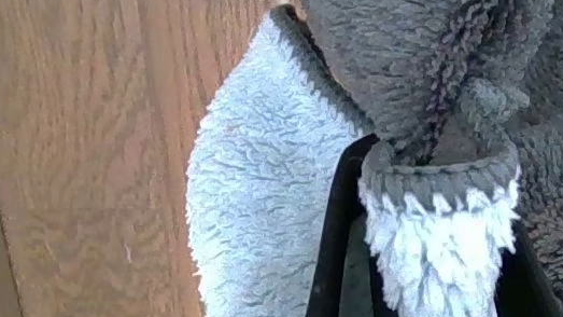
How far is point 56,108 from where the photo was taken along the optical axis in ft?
1.594

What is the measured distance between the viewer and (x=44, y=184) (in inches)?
20.01

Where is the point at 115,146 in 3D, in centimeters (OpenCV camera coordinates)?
(-11.2, -0.7, 49.4)

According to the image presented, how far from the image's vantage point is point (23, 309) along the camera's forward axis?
0.549 m

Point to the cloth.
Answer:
(419, 9)

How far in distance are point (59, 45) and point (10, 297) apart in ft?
0.636

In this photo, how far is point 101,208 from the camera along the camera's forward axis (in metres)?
0.513

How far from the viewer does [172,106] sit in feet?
1.576

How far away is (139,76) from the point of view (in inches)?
18.65

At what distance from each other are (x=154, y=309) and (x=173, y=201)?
0.310 feet

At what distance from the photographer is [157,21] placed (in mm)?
459

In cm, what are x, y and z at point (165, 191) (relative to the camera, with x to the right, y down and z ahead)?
(-8.1, 2.4, 50.4)

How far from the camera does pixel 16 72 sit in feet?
1.570
